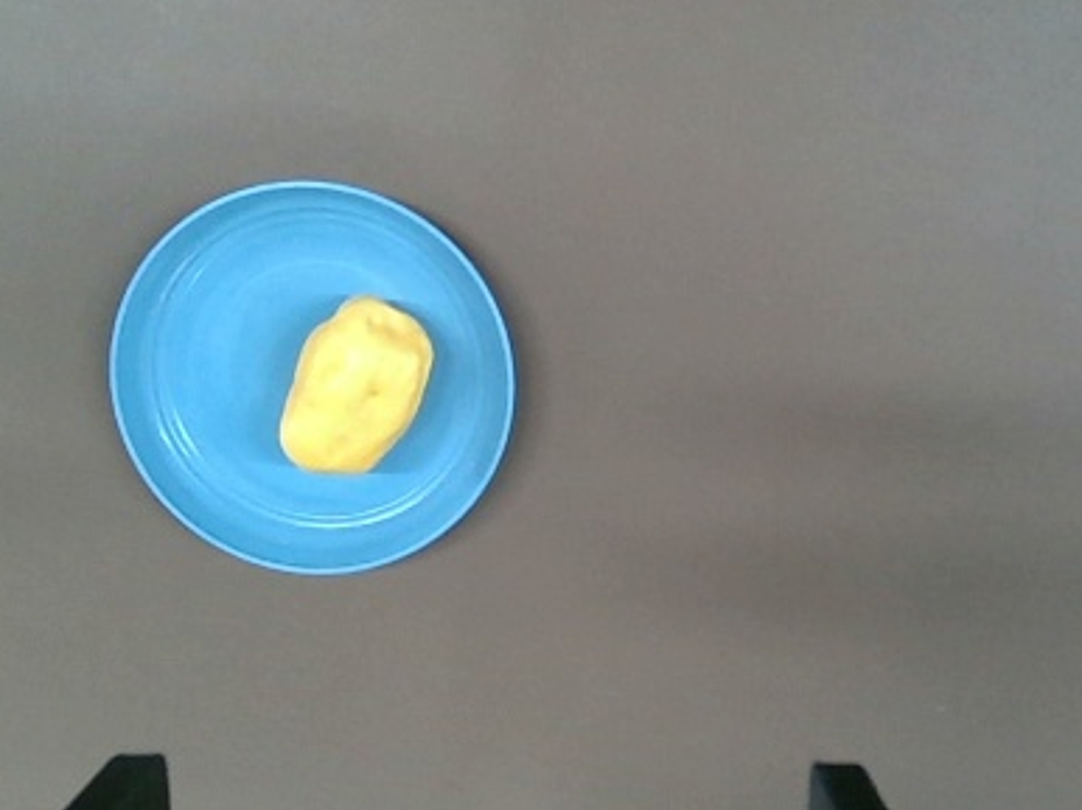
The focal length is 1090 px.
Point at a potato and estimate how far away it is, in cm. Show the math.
Location: (357, 388)
Edges: (329, 471), (385, 304)
Apparent size = √((385 − 329)² + (471 − 304)²) = 176 px
Physical size ≈ 8.3 cm
Distance from the camera = focal length × physical size ÷ apparent size = 1090 × 8.3 ÷ 176 = 51.4 cm
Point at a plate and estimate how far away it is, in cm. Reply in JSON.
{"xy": [194, 399], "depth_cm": 55.1}
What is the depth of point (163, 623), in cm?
58.5
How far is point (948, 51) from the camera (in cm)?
52.5
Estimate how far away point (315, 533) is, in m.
0.564
